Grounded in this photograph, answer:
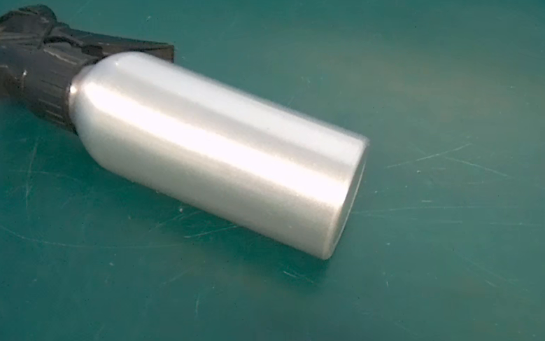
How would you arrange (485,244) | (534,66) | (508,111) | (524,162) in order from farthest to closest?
(534,66) > (508,111) > (524,162) > (485,244)

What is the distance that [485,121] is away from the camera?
0.247 meters

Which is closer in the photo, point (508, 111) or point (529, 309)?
point (529, 309)

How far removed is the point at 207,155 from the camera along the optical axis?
165mm

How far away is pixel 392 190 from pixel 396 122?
0.046 m

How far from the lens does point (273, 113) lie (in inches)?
6.78

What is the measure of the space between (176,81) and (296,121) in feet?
0.148

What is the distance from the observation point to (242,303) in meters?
0.174

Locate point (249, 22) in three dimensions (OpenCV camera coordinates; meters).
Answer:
(-0.012, -0.079, 0.289)

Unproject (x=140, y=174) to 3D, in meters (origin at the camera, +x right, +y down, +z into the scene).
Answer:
(-0.048, 0.002, 0.182)

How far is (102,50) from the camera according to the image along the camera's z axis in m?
0.237

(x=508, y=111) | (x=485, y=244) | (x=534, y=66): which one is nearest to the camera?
(x=485, y=244)

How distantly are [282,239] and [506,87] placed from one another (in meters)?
0.178

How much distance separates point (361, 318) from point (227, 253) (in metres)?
0.058

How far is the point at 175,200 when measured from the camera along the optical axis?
7.94 inches

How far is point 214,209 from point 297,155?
4.0cm

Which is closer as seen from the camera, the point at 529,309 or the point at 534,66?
the point at 529,309

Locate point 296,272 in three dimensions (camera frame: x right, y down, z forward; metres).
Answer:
(0.010, 0.038, 0.183)

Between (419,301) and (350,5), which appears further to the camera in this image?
(350,5)

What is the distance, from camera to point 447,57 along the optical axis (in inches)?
11.07

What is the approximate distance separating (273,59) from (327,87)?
34mm

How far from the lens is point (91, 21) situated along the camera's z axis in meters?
0.278

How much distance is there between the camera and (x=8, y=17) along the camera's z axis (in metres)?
0.242
